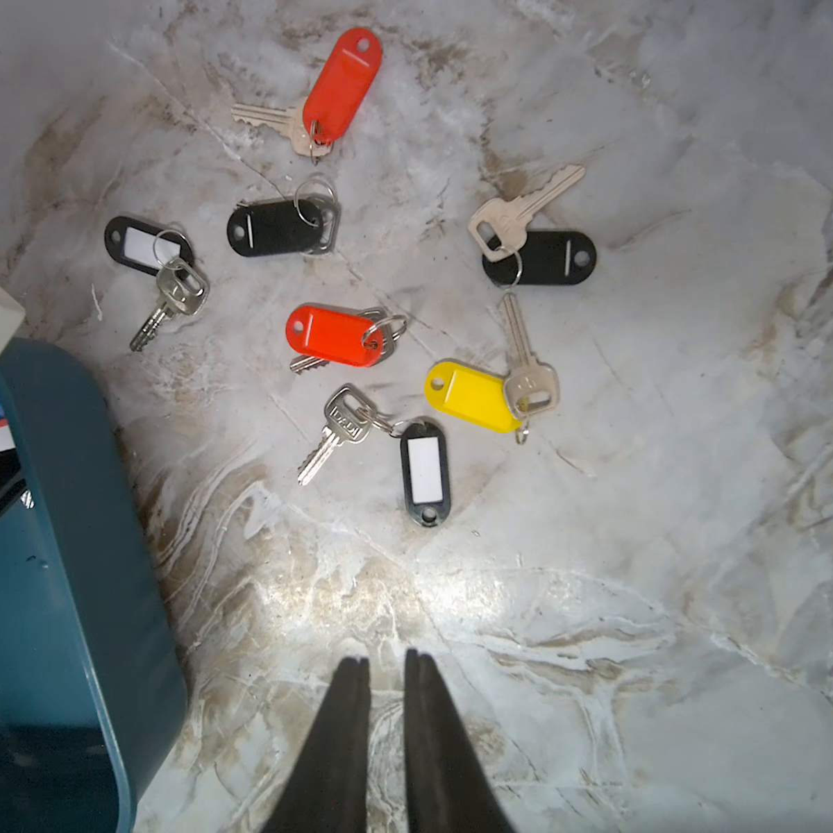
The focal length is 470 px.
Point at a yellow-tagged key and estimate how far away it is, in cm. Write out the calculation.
Pixel: (464, 391)
Edges: (426, 379), (508, 408)
Apparent size = √((508 − 426)² + (408 − 379)²) = 87 px
Physical size ≈ 4.0 cm
Depth = focal length × physical size / apparent size = 470 × 4.0 / 87 = 21.6 cm
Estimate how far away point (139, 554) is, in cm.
24.1
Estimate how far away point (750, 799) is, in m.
0.220
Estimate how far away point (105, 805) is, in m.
0.240
